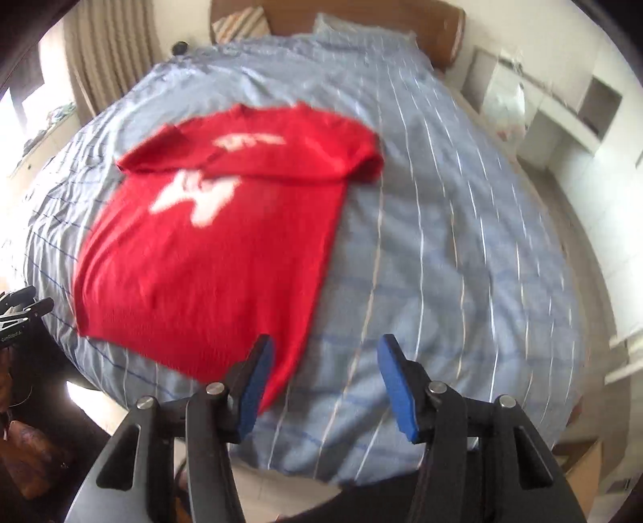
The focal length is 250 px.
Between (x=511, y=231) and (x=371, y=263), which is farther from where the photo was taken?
(x=511, y=231)

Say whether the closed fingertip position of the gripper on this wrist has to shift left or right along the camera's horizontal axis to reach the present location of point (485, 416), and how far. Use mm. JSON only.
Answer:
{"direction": "right", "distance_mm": 54}

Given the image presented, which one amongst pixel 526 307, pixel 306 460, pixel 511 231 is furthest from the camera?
pixel 511 231

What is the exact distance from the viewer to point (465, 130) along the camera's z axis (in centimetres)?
38.5

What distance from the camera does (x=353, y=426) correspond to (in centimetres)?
17.5

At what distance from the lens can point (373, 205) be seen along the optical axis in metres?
0.263

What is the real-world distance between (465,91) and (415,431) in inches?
83.09

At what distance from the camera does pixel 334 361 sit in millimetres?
188

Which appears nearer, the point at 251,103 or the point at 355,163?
the point at 355,163

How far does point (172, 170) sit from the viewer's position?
283mm

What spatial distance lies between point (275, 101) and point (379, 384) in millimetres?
527

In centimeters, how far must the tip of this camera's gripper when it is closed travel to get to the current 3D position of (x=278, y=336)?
7.3

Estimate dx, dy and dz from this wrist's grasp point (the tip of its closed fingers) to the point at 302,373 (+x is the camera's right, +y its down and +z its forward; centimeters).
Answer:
(-1.8, 4.0, 5.7)

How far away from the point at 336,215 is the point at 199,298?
154 millimetres

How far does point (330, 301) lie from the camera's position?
0.678 feet

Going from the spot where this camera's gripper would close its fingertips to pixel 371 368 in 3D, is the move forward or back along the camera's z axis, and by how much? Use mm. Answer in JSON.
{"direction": "forward", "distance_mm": 56}

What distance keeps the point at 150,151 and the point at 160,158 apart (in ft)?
0.094

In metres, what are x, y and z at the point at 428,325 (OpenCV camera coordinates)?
(0.091, 0.042, 0.200)

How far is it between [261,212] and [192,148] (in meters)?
0.210

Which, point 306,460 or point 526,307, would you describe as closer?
point 306,460

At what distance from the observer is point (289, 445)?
0.170m

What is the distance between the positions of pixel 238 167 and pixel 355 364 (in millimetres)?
259

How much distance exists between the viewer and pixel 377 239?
239 millimetres

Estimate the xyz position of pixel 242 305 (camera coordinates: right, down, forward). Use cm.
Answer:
(-6.7, 2.3, 19.5)

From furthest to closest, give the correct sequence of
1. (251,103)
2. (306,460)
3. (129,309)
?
(251,103) → (129,309) → (306,460)

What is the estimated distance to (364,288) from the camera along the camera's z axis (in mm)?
213

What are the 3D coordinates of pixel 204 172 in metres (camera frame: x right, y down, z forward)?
(-0.157, -0.136, 0.276)
